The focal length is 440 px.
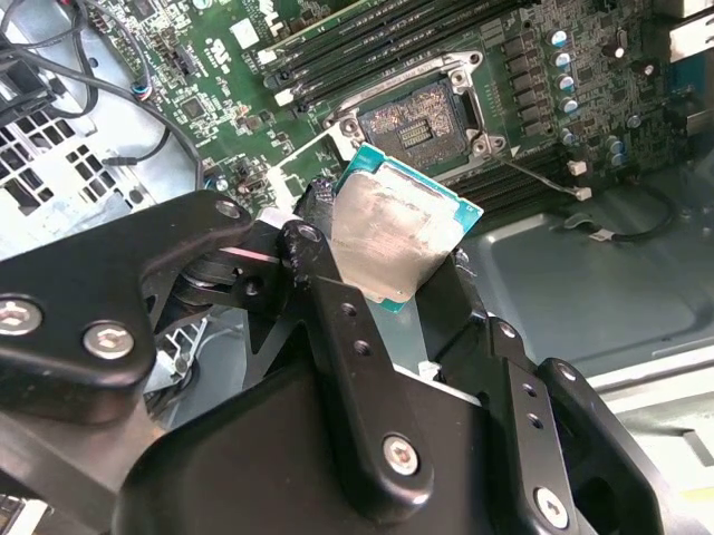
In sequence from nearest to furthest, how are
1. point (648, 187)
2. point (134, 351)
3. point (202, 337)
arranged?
point (134, 351) → point (648, 187) → point (202, 337)

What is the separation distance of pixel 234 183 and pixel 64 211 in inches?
4.09

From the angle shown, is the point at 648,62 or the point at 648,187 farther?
the point at 648,187

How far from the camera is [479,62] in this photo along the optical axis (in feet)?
0.842

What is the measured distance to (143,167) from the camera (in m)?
0.314

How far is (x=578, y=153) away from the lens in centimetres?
27.2

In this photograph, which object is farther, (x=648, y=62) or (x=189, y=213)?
(x=648, y=62)

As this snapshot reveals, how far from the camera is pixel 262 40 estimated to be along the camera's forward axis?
25.3 centimetres

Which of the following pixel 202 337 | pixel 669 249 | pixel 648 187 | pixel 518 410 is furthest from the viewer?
pixel 202 337

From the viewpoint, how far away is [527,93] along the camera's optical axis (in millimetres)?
262

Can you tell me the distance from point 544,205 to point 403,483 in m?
0.292

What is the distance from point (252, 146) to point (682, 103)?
0.264 meters

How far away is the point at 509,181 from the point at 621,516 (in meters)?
0.246

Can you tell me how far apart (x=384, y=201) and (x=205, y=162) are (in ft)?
0.659

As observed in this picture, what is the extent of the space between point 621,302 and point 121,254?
24.6cm

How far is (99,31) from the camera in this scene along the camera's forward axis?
26.2cm

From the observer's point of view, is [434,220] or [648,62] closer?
[434,220]

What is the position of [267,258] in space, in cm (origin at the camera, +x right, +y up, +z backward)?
(-2.1, 0.2, -10.7)

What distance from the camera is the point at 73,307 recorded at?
6.2 centimetres

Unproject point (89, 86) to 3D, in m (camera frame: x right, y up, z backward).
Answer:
(-0.155, 0.105, -0.257)

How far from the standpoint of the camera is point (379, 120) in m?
0.276

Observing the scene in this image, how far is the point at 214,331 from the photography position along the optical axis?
38.1 cm

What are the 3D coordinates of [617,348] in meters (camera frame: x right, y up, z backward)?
(0.130, -0.041, -0.217)
